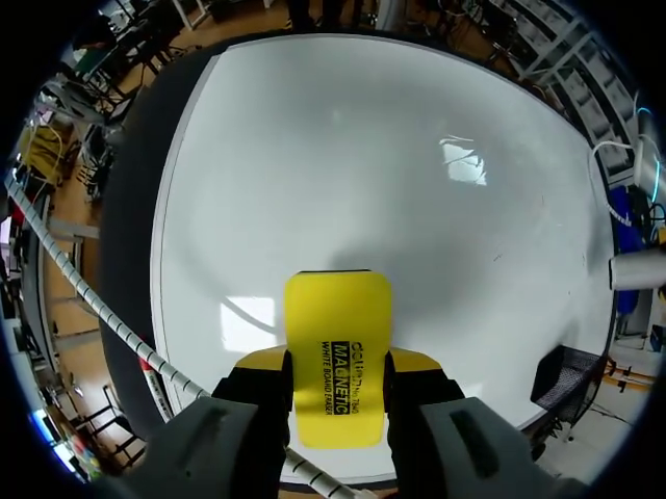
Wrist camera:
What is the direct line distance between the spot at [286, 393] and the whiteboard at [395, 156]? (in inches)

It's about 7.5 in.

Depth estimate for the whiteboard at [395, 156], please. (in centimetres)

Its depth is about 17.8 cm.

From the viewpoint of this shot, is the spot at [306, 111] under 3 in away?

No.

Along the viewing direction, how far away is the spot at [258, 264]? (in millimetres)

The depth is 166 mm.

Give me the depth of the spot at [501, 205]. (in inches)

Maybe 7.1 in.

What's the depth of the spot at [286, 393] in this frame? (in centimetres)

Roughly 7.2 cm.

